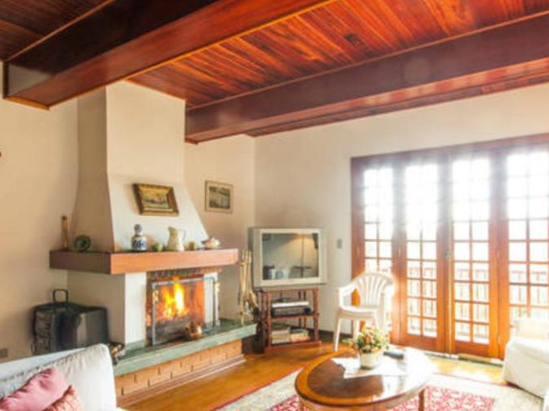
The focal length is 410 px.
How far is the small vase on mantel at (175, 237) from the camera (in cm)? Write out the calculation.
Edge pixels: (175, 227), (175, 251)
Actual size ≈ 22.3 cm
Size in the image = 251 − 227 = 24 px
Distance from the camera = focal length × actual size ÷ size in the image = 410 × 22.3 ÷ 24 = 381.0 cm
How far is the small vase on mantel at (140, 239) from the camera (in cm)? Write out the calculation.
Edge pixels: (139, 223), (139, 251)
Actual size ≈ 23.7 cm
Size in the image = 251 − 223 = 28 px
Distance from the camera = focal length × actual size ÷ size in the image = 410 × 23.7 ÷ 28 = 347.0 cm
